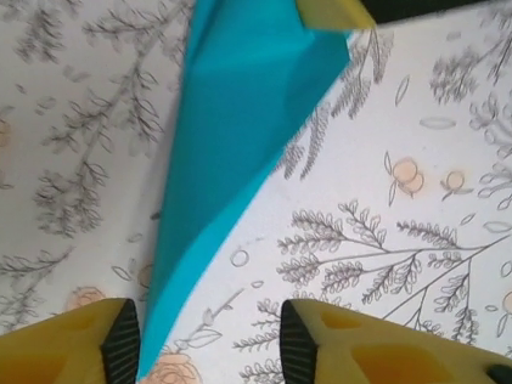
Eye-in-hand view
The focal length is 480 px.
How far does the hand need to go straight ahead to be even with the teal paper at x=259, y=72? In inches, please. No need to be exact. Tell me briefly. 3 inches or so.
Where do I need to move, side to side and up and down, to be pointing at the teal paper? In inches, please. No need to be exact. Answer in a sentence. Correction is 1 inch to the right and 1 inch up.
